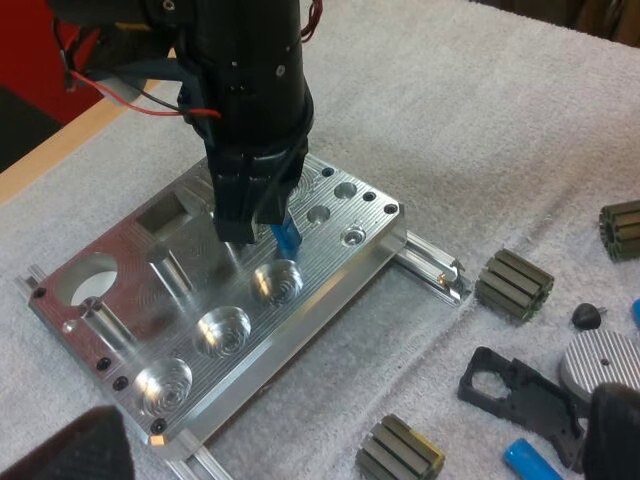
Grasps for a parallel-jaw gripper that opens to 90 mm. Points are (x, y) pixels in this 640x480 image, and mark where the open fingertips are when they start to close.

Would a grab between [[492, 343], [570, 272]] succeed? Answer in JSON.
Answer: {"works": true}

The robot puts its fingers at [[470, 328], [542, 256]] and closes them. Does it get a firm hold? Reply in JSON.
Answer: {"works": true}

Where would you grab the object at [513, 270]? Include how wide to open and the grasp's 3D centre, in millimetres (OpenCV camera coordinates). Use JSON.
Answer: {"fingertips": [[481, 326], [543, 265]], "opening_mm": 69, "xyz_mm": [129, 31, 437]}

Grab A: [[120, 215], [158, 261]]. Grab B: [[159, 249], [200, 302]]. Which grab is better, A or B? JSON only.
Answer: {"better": "B", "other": "misses"}

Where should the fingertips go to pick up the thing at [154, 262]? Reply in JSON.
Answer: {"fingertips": [[150, 294], [197, 263]]}

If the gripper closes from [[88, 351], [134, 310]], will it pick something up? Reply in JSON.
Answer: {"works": true}

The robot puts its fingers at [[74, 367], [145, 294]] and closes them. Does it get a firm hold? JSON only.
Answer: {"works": true}

